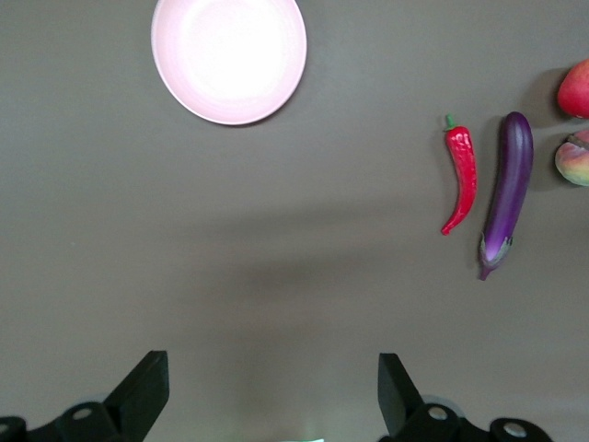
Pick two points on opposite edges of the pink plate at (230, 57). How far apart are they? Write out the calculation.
Actual span ≈ 19.2 cm
Edges: (155, 62), (304, 62)
Span in the image = 304 - 155 = 149 px
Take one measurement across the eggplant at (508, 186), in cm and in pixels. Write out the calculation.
Actual span ≈ 22.5 cm
Edges: (494, 269), (522, 114)
Span in the image = sqrt((522 - 494)^2 + (269 - 114)^2) = 158 px
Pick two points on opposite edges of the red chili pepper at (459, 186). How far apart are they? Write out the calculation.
Actual span ≈ 14.0 cm
Edges: (458, 222), (462, 126)
Span in the image = sqrt((462 - 458)^2 + (222 - 126)^2) = 96 px
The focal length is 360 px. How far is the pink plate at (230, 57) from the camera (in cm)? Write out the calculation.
Depth = focal length * actual span / span in the image = 360 * 19.2 / 149 = 46.4 cm
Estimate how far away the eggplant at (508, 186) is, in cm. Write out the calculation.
Depth = focal length * actual span / span in the image = 360 * 22.5 / 158 = 51.3 cm
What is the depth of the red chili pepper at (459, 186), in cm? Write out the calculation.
Depth = focal length * actual span / span in the image = 360 * 14.0 / 96 = 52.5 cm
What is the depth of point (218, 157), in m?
0.512
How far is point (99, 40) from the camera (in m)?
0.473
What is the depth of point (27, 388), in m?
0.595
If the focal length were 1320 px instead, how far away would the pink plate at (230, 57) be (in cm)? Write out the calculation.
Depth = focal length * actual span / span in the image = 1320 * 19.2 / 149 = 170.1 cm
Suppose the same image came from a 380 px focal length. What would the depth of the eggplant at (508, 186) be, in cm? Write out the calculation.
Depth = focal length * actual span / span in the image = 380 * 22.5 / 158 = 54.1 cm
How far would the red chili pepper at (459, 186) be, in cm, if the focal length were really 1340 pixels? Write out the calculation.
Depth = focal length * actual span / span in the image = 1340 * 14.0 / 96 = 195.4 cm
